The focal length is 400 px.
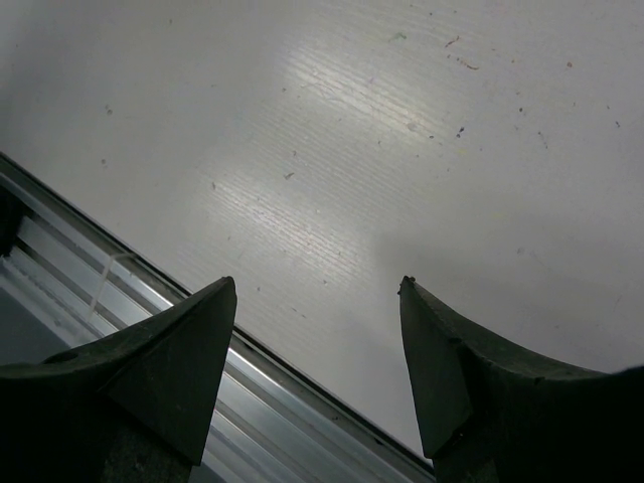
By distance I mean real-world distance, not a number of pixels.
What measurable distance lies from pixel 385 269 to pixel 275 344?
93 millimetres

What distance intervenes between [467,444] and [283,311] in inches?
7.90

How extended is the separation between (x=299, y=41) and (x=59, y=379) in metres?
0.248

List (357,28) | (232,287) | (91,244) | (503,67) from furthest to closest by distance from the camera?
(91,244) → (357,28) → (503,67) → (232,287)

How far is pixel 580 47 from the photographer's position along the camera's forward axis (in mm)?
205

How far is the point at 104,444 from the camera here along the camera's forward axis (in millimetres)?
67

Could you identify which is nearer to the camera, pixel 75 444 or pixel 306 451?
pixel 75 444

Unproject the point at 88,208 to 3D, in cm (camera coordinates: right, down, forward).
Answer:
(-19.6, -2.5, 31.8)

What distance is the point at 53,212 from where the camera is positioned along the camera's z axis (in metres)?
0.325

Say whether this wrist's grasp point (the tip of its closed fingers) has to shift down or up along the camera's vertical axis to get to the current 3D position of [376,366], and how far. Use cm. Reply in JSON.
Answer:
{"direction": "down", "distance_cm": 6.1}

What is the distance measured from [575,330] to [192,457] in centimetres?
20.0

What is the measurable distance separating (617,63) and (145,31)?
0.305 metres

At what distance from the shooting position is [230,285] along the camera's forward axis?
5.59 inches

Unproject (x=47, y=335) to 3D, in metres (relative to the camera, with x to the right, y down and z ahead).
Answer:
(-0.242, 0.082, 0.336)

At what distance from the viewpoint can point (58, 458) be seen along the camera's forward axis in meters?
0.059

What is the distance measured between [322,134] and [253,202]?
66 mm

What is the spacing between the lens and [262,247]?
10.59 inches

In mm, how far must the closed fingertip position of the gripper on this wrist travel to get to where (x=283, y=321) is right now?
126

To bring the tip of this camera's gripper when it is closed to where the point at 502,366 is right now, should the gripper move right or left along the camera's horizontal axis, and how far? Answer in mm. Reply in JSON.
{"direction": "right", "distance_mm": 35}

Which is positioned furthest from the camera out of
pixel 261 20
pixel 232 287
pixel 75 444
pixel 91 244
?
pixel 91 244

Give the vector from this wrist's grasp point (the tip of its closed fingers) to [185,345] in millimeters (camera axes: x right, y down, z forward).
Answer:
(-31, 8, -50)

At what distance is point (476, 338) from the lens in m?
0.089

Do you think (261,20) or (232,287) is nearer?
(232,287)

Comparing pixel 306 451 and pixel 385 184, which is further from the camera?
pixel 306 451

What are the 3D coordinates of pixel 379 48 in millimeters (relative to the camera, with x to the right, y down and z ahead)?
(30, -115, 238)

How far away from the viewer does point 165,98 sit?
28.9 centimetres

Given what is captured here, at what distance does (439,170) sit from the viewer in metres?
0.230
